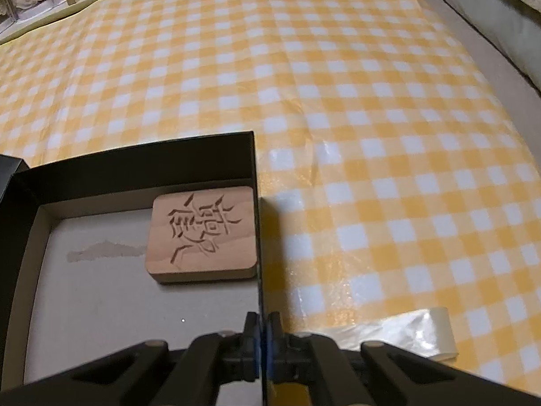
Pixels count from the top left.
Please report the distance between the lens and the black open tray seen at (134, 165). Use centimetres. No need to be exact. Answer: ~22cm
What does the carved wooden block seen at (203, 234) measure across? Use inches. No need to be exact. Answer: ~3in
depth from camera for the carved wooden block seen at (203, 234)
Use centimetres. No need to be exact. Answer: ~22cm
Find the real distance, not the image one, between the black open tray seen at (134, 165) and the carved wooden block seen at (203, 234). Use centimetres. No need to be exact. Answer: ~7cm
